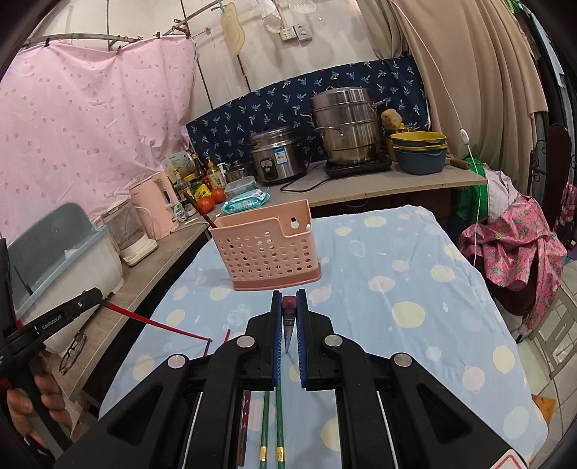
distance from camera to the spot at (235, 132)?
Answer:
Looks like 1220 millimetres.
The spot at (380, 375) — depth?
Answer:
I'd say 62 millimetres.
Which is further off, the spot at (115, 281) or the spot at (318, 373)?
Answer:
The spot at (115, 281), I'd say.
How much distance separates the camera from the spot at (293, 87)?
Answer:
I'd estimate 1010 millimetres.
